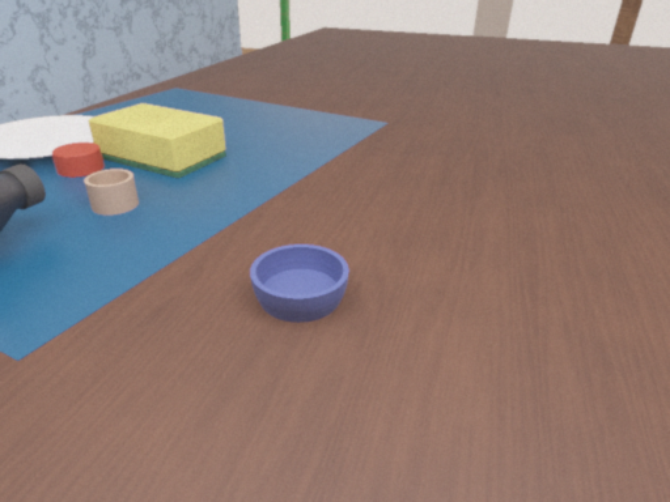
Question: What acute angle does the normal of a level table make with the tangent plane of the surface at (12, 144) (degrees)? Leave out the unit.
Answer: 89

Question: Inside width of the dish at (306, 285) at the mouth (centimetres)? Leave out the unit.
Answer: 5.2

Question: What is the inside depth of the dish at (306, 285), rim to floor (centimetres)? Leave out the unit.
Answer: 1.5

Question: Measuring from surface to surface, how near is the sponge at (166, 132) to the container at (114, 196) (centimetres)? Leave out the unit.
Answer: 4.9

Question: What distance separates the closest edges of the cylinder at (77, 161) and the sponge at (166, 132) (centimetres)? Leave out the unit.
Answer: 0.8

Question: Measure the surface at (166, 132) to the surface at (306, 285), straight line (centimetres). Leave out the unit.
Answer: 23.4

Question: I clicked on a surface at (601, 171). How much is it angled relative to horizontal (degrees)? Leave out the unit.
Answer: 0

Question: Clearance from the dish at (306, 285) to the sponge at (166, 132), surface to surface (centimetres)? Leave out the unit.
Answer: 19.0

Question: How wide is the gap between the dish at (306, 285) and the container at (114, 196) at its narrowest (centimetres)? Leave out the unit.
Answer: 15.5

